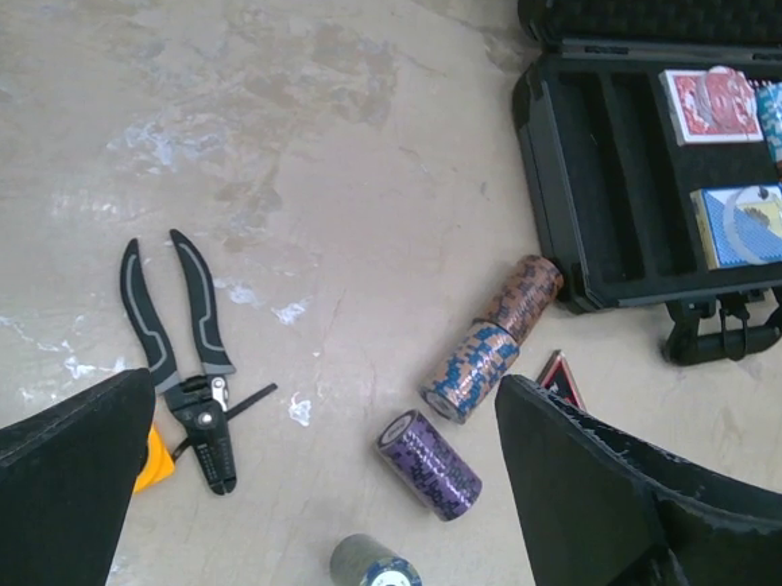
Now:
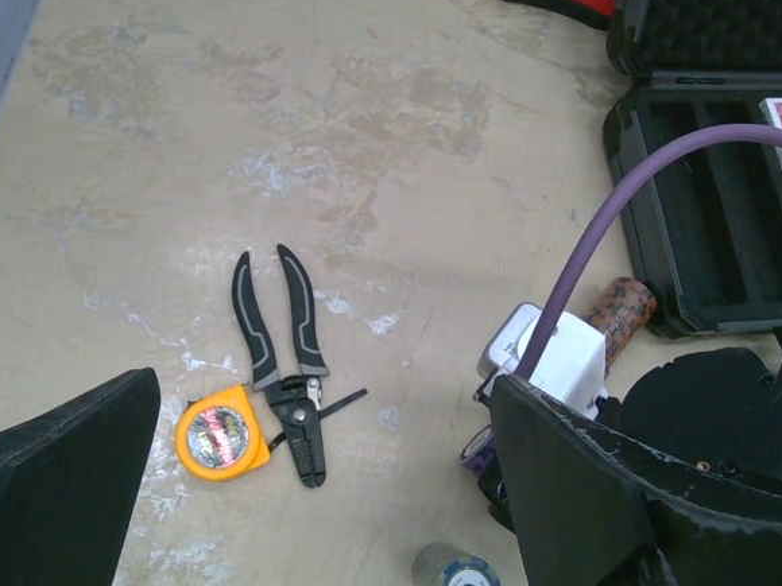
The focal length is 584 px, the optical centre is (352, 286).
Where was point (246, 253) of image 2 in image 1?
[134, 241]
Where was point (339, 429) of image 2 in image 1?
[248, 428]
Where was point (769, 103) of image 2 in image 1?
[668, 75]
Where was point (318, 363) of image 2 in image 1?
[223, 360]
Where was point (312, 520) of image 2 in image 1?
[223, 528]
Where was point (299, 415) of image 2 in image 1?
[205, 418]
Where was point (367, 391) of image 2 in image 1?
[277, 385]
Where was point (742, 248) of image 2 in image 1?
[641, 224]
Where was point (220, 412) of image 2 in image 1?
hidden
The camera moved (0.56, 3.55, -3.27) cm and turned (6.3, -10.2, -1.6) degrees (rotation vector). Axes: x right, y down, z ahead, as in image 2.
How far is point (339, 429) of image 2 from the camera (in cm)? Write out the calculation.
Match in image 1: (248, 428)
Lens distortion: small
With the camera's turn undone = (248, 428) rotated by (-6.3, 10.2, 1.6) degrees = (347, 494)
Parallax in y = 494 - 429 = 65 px
Pixels from centre = 494 - 286 = 208 px
Depth = (focal length * move down - pixels from centre * move ahead) / parallax = (584 * 3.55 - 208 * (-3.27)) / 65 = (2073.2 - (-680.16)) / 65 = 2753.36 / 65 = 42.4 cm
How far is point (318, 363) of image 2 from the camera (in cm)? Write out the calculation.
Match in image 1: (223, 360)
Lens distortion: small
With the camera's turn undone = (223, 360) rotated by (-6.3, 10.2, 1.6) degrees = (325, 422)
Parallax in y = 422 - 363 = 59 px
Pixels from centre = 422 - 286 = 136 px
Depth = (focal length * move down - pixels from centre * move ahead) / parallax = (584 * 3.55 - 136 * (-3.27)) / 59 = (2073.2 - (-444.72)) / 59 = 2517.92 / 59 = 42.7 cm
